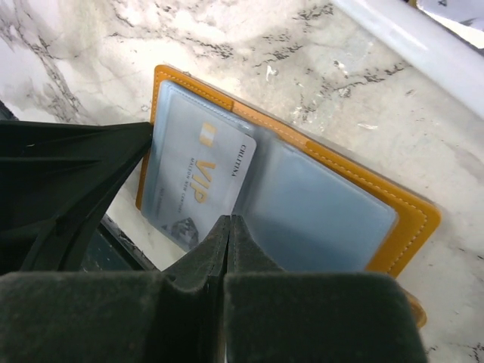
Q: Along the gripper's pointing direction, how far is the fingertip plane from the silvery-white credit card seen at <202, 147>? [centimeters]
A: 3.4 cm.
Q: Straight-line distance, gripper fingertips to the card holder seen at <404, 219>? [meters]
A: 0.077 m.
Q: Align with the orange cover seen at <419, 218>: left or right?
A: Right.
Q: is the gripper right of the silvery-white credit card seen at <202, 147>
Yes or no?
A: Yes.
